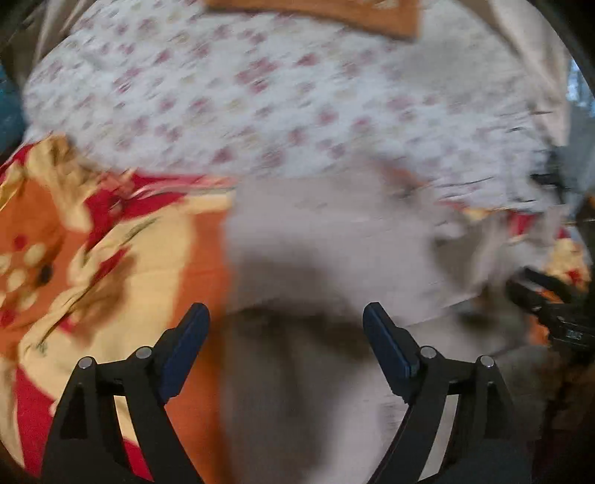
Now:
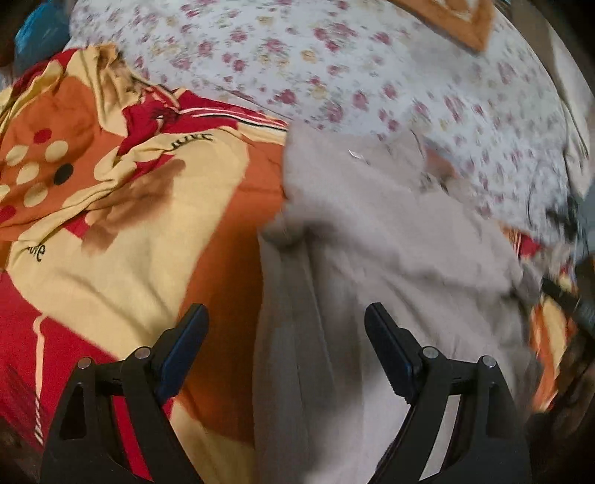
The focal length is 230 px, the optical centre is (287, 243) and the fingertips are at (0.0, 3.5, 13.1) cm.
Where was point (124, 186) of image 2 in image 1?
[93, 287]
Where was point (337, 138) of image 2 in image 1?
[283, 183]
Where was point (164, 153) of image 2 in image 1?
[121, 247]
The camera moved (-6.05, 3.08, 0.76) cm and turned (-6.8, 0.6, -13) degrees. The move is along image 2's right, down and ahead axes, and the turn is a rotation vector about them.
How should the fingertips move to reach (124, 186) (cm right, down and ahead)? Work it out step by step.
Match in image 1: (93, 287)
Lens distortion: too large to triangulate
Depth by eye ≈ 17.0 cm
Right of the camera ≈ -15.2 cm
Down from the camera ≈ -5.3 cm
From the fingertips = (right, down, depth) - fingertips = (-15.2, -5.3, 17.0) - (0.0, 3.5, 13.1) = (-15.2, -8.8, 3.9) cm
If I closed now, would that point be between the fingertips? no
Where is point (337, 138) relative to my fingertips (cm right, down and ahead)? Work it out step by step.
Match in image 1: (283, 183)
Lens distortion: too large to triangulate
Depth by eye ≈ 28.0 cm
Right of the camera ≈ 6.8 cm
Down from the camera ≈ -14.1 cm
From the fingertips = (right, down, depth) - fingertips = (6.8, -14.1, 28.0) - (0.0, 3.5, 13.1) = (6.8, -17.6, 14.9) cm
If I closed now, would that point be between the fingertips? no
